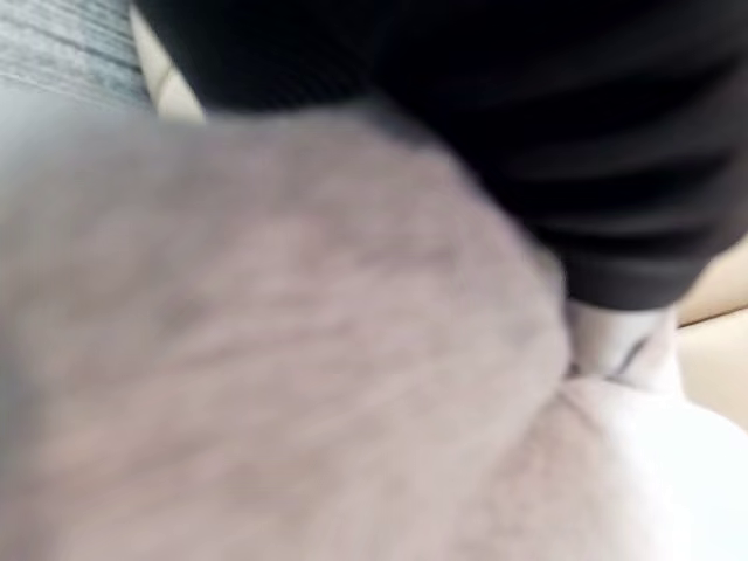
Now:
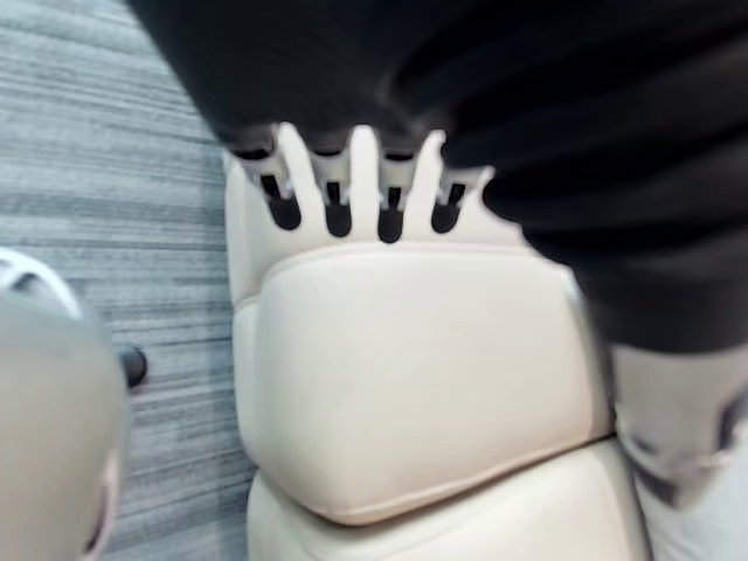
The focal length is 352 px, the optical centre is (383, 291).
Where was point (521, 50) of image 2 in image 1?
on the gripper
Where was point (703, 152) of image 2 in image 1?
on the gripper
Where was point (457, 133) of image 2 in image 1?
on the gripper
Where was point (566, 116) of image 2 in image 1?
on the gripper
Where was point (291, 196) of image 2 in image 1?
moved
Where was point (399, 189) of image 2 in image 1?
moved
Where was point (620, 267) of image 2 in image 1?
on the gripper
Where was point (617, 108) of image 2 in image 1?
on the gripper
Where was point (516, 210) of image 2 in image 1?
on the gripper
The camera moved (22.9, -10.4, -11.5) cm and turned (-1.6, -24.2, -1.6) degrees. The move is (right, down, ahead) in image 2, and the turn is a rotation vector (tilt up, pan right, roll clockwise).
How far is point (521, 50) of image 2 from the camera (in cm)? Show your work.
Match in image 1: it moves with the camera, so can't triangulate
Depth by eye ≈ 4.9 cm
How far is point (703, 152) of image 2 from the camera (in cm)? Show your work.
Match in image 1: it moves with the camera, so can't triangulate
Depth by eye ≈ 5.2 cm
